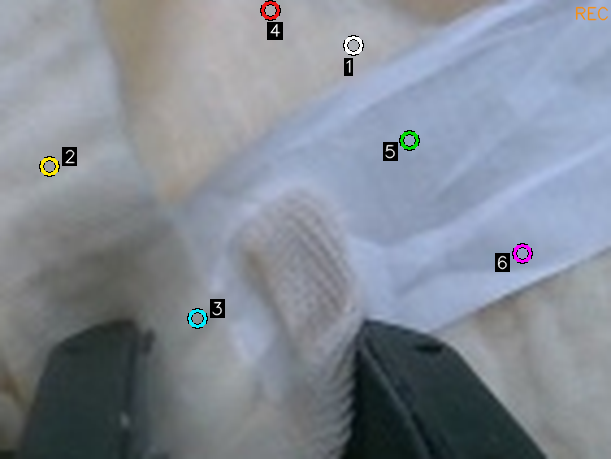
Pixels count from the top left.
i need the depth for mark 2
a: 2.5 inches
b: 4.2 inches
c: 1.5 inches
b
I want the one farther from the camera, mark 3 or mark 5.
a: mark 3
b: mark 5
b
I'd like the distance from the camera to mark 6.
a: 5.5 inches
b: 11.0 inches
a
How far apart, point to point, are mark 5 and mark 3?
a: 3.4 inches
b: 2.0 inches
b
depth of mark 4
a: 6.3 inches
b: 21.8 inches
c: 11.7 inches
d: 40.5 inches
a
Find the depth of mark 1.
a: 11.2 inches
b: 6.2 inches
b
